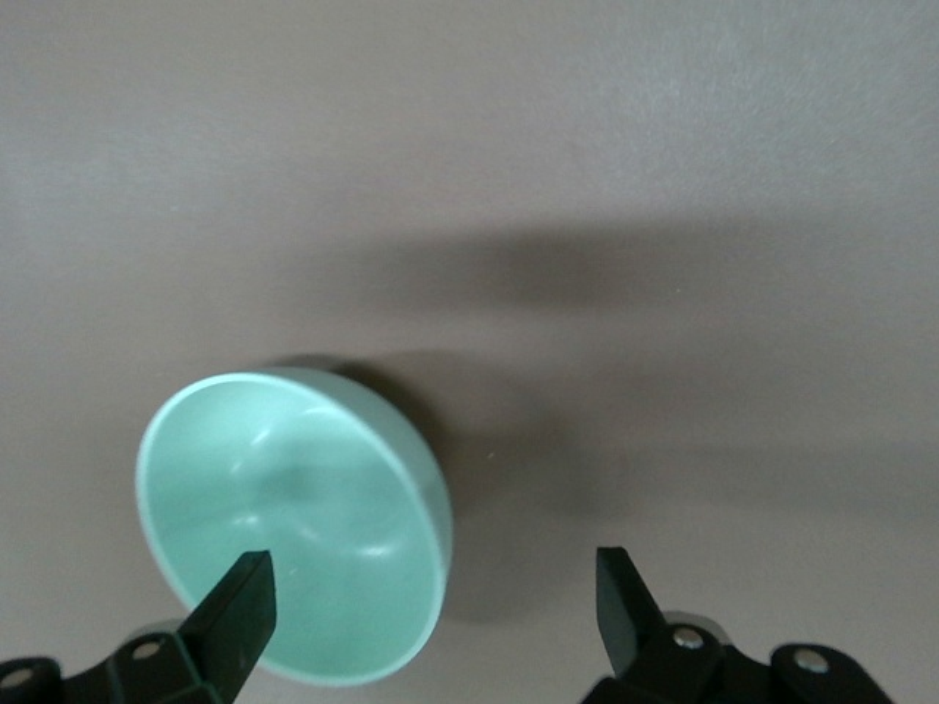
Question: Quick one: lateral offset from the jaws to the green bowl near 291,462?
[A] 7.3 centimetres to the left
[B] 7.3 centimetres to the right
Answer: [A]

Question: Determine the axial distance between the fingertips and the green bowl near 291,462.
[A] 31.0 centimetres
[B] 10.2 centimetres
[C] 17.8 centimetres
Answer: [B]

